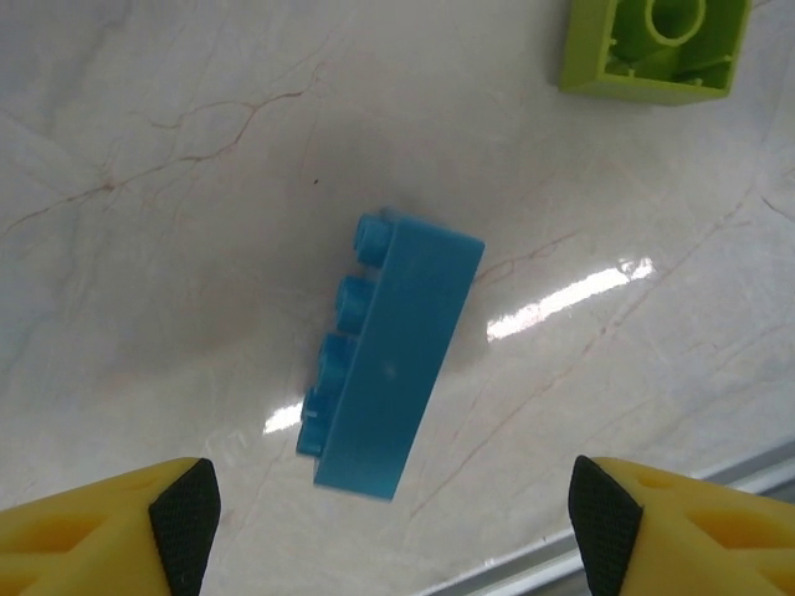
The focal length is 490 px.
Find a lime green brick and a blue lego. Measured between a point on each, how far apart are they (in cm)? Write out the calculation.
Lime green brick: at (627, 40), depth ~ 10.9 cm
Blue lego: at (399, 313), depth ~ 10.1 cm
Difference in the image plane ~ 8.0 cm
Depth difference = 10.9 - 10.1 = 0.8 cm
Distance = sqrt(difference in the image plane**2 + depth difference**2) = sqrt(8.0**2 + 0.8**2) = 8.0 cm
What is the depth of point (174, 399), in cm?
13.3
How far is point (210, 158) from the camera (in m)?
0.118
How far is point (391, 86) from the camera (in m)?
0.119
